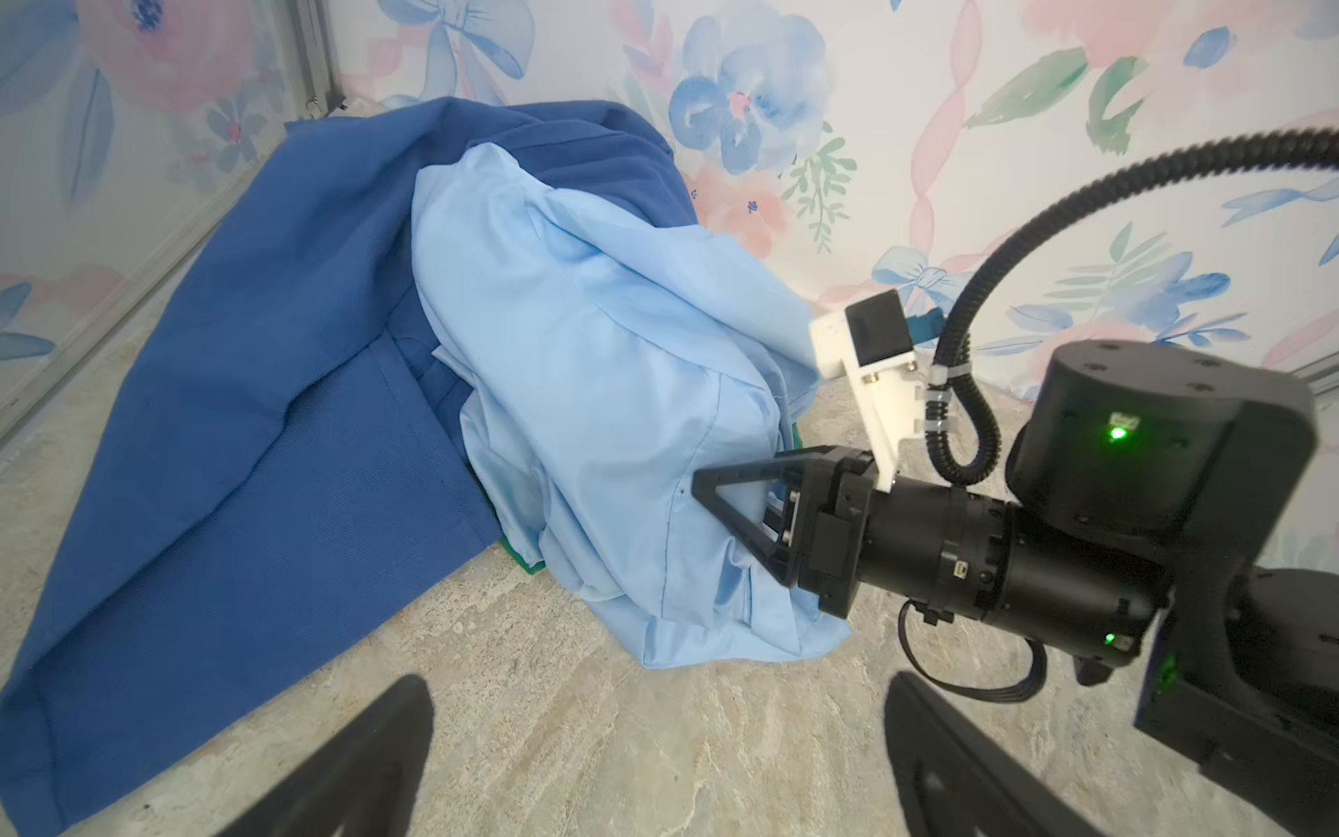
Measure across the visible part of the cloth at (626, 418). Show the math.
Real size: about 27.6 cm
Endpoints: (601, 199), (656, 666)
Size in the image = sqrt((656 - 601)^2 + (666 - 199)^2) = 470 px
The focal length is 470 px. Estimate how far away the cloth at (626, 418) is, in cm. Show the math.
Distance = focal length * real size / size in the image = 470 * 27.6 / 470 = 27.6 cm
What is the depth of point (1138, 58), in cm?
39.7
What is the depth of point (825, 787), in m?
0.32
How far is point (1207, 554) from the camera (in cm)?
16.2
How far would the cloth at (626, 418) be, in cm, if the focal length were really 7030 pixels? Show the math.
Distance = focal length * real size / size in the image = 7030 * 27.6 / 470 = 412.8 cm
